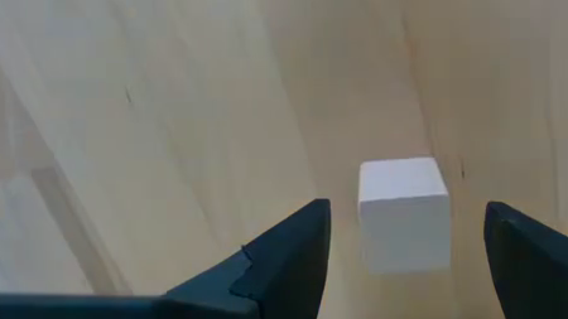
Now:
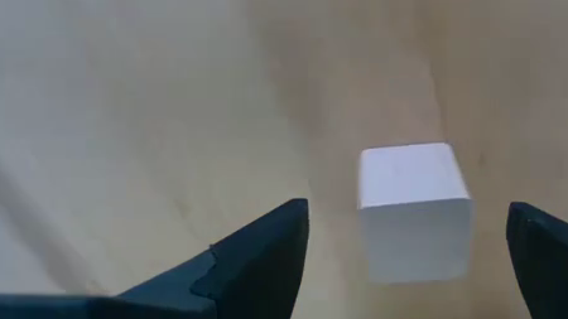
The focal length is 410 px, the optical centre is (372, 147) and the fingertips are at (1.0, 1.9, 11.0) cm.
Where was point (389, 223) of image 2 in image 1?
[382, 220]
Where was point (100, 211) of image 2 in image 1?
[137, 215]
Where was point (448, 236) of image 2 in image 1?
[433, 228]
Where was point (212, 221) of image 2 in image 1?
[231, 226]
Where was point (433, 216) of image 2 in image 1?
[420, 209]
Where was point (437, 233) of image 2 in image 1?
[423, 225]
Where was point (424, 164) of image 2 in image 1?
[413, 170]
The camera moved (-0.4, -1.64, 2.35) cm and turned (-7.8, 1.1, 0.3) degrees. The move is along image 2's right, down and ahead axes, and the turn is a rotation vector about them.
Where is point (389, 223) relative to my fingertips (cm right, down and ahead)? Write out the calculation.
In image 1: (382, 220)
Lens distortion: small
Corrected for the turn = (382, 220) rotated by (7.8, -1.1, -0.3) degrees = (374, 163)
Disparity in y = 163 - 223 = -60 px
Pixels from centre = 163 - 147 = 16 px
Depth = (focal length × move down - pixels from centre × move ahead) / disparity = (410 × (-1.64) - 16 × 2.35) / (-60) = (-672.4 - 37.6) / (-60) = -710 / (-60) = 11.8 cm
Right of the camera = (x - centre x) × depth / focal length = (389 - 372) × 11.8 / 410 = 0.5 cm
Down from the camera = (y - centre y) × depth / focal length = (223 - 147) × 11.8 / 410 = 2.2 cm
From the fingertips = (right, down, depth) - fingertips = (0.5, 2.2, 11.8) - (1.0, 1.9, 11.0) = (-0.5, 0.3, 0.8) cm
Between the fingers? maybe
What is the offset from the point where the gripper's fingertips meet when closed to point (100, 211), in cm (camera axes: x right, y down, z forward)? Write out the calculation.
In image 1: (137, 215)
Lens distortion: small
Corrected for the turn = (137, 215) rotated by (7.8, -1.1, -0.3) degrees = (130, 160)
Disparity in y = 160 - 211 = -51 px
Pixels from centre = 160 - 147 = 13 px
Depth = (focal length × move down - pixels from centre × move ahead) / disparity = (410 × (-1.64) - 13 × 2.35) / (-51) = (-672.4 - 30.55) / (-51) = -702.95 / (-51) = 13.8 cm
Right of the camera ≈ -9.3 cm
Down from the camera ≈ 2.2 cm
From the fingertips = (right, down, depth) - fingertips = (-9.3, 2.2, 13.8) - (1.0, 1.9, 11.0) = (-10.3, 0.3, 2.8) cm
Between the fingers? no
